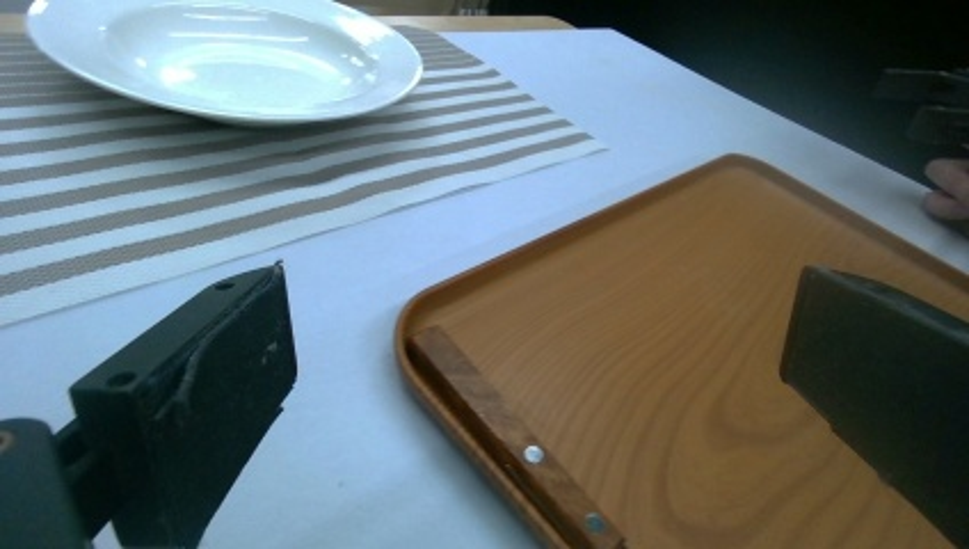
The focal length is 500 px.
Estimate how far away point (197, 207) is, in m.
0.228
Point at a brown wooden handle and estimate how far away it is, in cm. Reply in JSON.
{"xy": [513, 447], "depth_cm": 16.3}
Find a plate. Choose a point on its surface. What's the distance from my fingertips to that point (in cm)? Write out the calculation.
Where the fingertips would meet: pixel (529, 283), depth ~ 11.2 cm
Plate: pixel (284, 62), depth ~ 34.2 cm
Forward = object depth - fingertip depth = 34.2 - 11.2 = 23.0 cm
Right of the fingertips ~ -14.9 cm
Down from the fingertips ~ -14.9 cm
Distance = sqrt(forward**2 + right**2 + down**2) = sqrt(23.0**2 + (-14.9)**2 + (-14.9)**2) = 31.2 cm
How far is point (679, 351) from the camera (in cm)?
23.6
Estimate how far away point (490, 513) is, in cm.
15.9
